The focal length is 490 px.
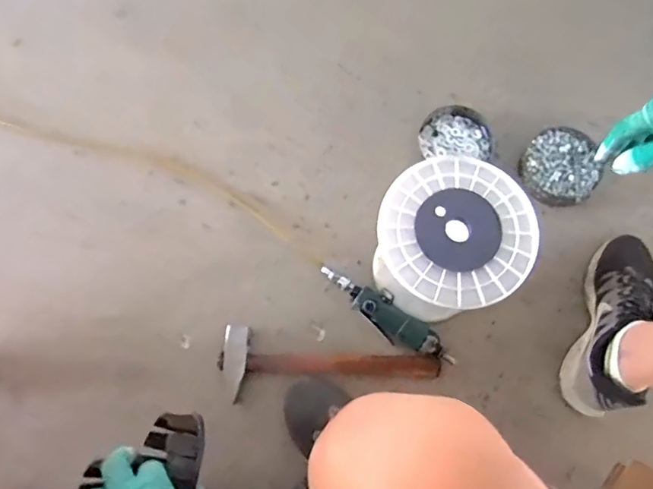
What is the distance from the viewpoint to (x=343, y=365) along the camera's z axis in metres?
0.737

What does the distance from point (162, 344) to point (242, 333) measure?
133 millimetres

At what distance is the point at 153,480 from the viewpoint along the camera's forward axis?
0.493m

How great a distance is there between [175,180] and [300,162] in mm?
212

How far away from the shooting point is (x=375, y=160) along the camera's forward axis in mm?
863

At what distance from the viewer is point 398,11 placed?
33.49 inches

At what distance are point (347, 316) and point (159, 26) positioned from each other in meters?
0.702

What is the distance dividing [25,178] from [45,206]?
57mm

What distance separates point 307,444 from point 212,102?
0.585 meters

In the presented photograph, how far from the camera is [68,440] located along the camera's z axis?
2.326ft

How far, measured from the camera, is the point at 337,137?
34.21 inches

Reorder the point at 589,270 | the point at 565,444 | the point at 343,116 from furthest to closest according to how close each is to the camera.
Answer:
the point at 343,116
the point at 589,270
the point at 565,444

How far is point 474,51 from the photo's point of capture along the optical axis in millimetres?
891

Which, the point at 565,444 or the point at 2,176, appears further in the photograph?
the point at 2,176

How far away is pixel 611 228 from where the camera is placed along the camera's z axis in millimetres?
796

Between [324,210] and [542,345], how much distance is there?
1.352ft

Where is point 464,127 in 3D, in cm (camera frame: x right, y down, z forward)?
(24.1, -20.6, 84.0)

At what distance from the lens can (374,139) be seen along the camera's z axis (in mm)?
867

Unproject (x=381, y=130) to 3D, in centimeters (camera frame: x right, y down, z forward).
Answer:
(9.9, -20.5, 86.8)

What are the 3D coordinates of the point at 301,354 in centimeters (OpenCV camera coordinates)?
(-3.8, 17.1, 75.7)

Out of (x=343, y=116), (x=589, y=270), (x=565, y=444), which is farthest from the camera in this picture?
(x=343, y=116)

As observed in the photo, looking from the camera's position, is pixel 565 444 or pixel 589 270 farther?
pixel 589 270
